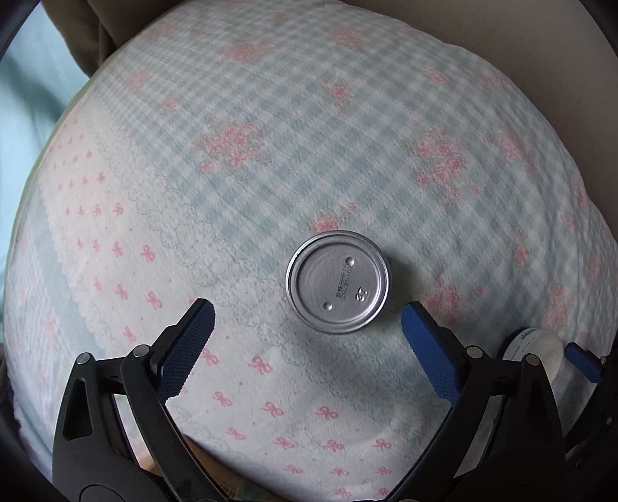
### Give me the width of the small silver-topped can, please.
5.2 cm

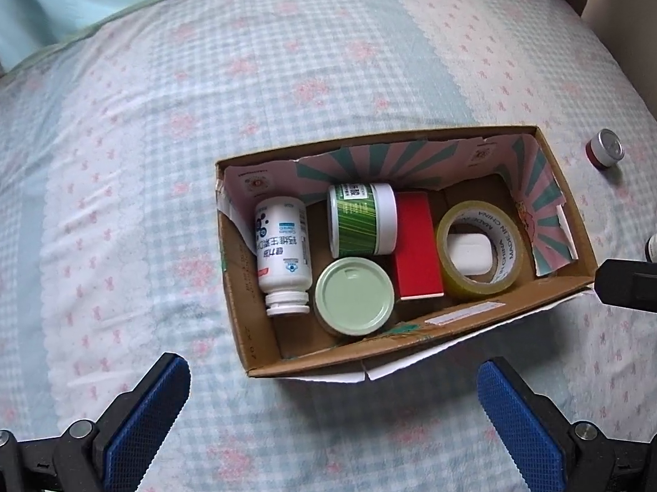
### Give me the width of the bottle @ (280, 217), please.
4.6 cm

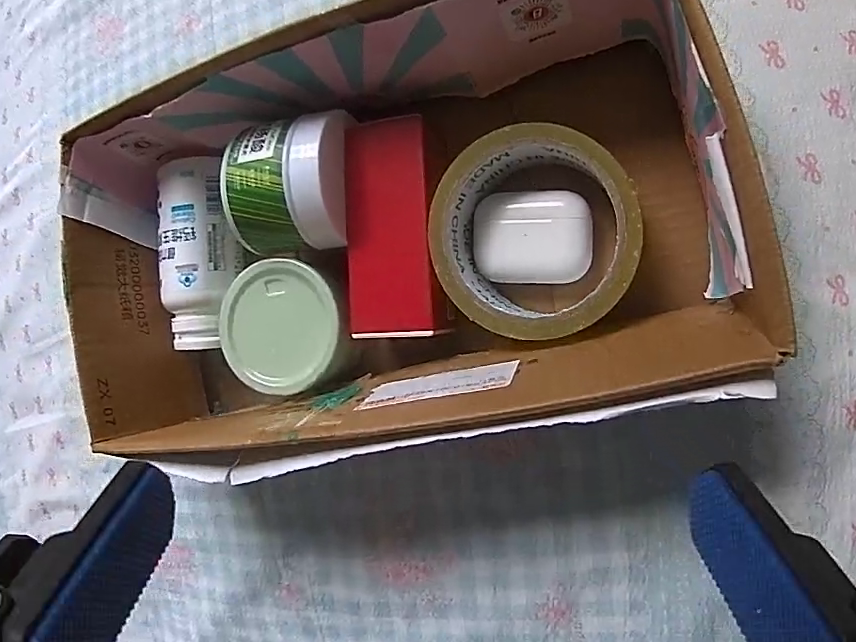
### Give me the width of the red box, please.
3.9 cm

